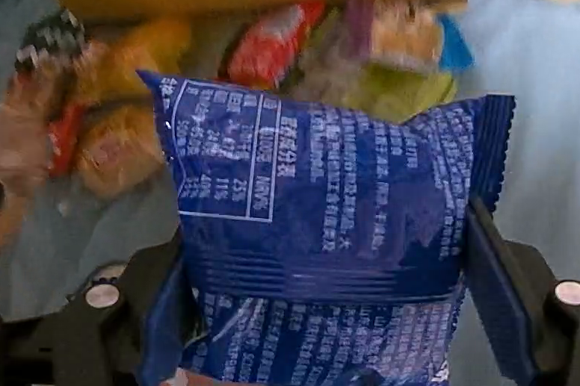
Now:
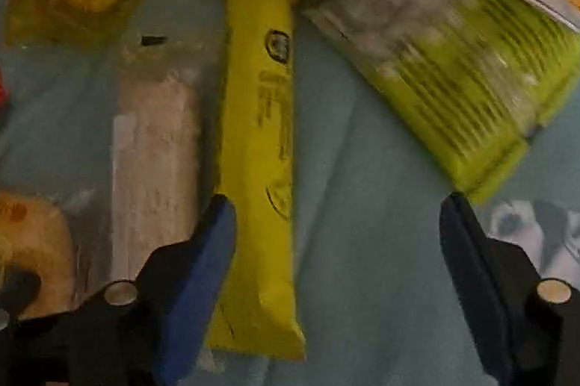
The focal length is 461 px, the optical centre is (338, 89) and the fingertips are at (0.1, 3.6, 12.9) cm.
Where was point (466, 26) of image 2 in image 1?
[363, 89]
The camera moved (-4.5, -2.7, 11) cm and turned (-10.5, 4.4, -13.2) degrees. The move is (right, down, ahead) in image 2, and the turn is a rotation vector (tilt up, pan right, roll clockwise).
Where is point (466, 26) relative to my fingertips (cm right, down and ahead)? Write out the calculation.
In image 1: (363, 89)
Lens distortion: small
Corrected for the turn = (363, 89) rotated by (10.5, -4.4, 13.2) degrees = (337, 6)
Shift in x = 337 - 466 = -129 px
Pixels from centre = 337 - 338 = -1 px
Depth = (focal length * move right - pixels from centre * move ahead) / shift = (461 * (-4.5) - (-1) * 11) / (-129) = (-2074.5 - (-11)) / (-129) = -2063.5 / (-129) = 16.0 cm
Right of the camera ~ 4.6 cm
Down from the camera ~ -2.3 cm
From the fingertips = (right, down, depth) - fingertips = (4.6, -2.3, 16.0) - (0.1, 3.6, 12.9) = (4.5, -5.9, 3.1) cm
Between the fingers? no
